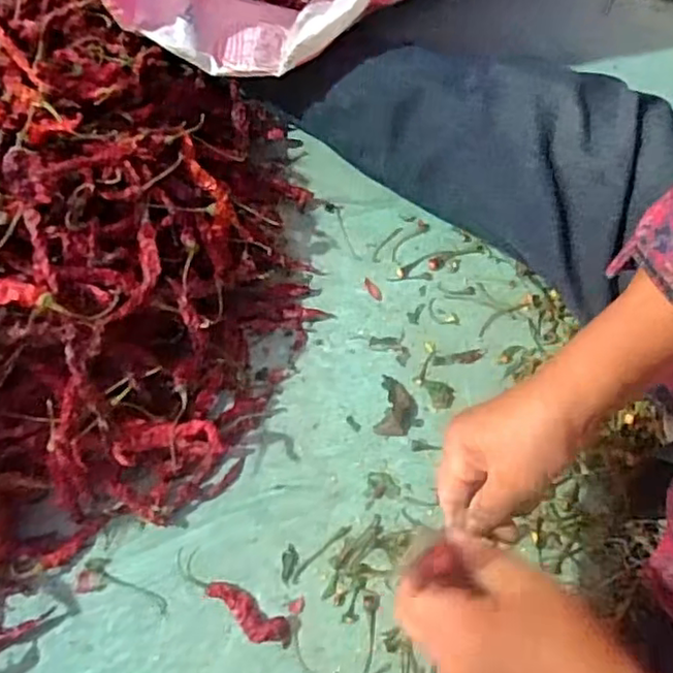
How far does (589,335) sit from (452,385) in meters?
0.222

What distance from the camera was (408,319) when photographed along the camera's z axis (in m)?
0.592

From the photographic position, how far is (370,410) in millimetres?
569

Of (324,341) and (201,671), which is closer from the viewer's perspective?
(201,671)

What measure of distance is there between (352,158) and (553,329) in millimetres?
248

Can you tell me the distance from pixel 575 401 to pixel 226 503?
320 mm

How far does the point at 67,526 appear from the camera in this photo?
0.577 m

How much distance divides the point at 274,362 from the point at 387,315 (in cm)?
10.7

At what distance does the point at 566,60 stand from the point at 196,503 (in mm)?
569

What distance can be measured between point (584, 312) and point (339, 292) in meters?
0.230

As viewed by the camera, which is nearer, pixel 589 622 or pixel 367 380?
pixel 589 622

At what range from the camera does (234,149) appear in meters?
0.638

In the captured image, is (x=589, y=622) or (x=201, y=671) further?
(x=201, y=671)

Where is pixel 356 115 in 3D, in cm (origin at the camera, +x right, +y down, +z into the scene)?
(1.9, -20.0, 58.8)

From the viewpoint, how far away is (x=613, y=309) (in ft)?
1.140

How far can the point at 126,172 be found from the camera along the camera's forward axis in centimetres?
53.9

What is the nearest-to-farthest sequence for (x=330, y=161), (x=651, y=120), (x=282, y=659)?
1. (x=651, y=120)
2. (x=282, y=659)
3. (x=330, y=161)

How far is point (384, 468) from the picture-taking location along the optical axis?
1.803 ft

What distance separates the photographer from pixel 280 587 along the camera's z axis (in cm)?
53.3

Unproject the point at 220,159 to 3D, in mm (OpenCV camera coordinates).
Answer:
(-107, -168, 633)

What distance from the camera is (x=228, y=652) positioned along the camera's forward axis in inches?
20.46

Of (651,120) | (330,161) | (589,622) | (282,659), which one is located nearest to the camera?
(589,622)

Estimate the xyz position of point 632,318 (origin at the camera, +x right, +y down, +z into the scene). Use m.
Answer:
(0.155, -0.010, 0.334)
